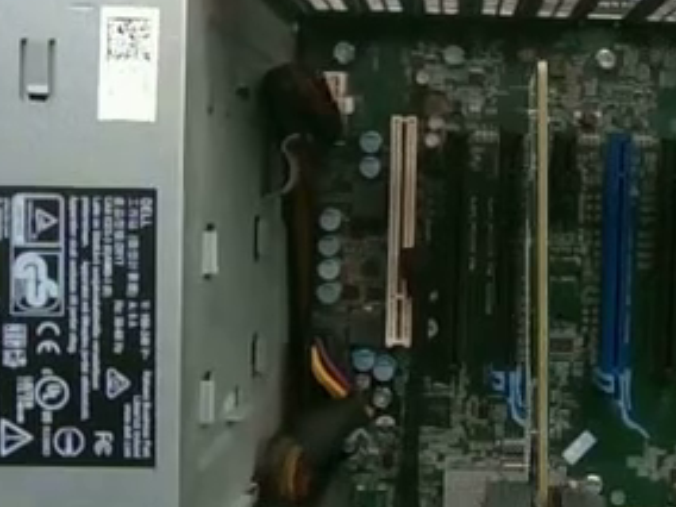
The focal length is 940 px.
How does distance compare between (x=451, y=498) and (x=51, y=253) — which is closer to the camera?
(x=51, y=253)

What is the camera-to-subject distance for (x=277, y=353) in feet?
1.125

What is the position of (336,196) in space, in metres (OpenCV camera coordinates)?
(0.000, -0.022, 0.362)

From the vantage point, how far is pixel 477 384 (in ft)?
1.185

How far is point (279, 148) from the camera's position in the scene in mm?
319

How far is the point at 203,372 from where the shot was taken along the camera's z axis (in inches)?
9.68

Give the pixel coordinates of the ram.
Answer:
(543, 308)

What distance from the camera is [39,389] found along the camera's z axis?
22.8 cm

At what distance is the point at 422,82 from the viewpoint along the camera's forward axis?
347mm

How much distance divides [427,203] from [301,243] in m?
0.050

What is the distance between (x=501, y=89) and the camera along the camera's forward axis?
352 millimetres

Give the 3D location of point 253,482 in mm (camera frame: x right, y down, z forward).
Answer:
(-25, 71, 306)

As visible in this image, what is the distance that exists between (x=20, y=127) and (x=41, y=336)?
4.8 cm

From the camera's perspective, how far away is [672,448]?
0.353 metres

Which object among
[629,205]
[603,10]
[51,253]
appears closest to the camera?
[51,253]

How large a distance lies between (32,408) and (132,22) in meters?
0.091

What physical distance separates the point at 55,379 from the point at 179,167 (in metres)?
0.056

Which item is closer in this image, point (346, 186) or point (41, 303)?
point (41, 303)
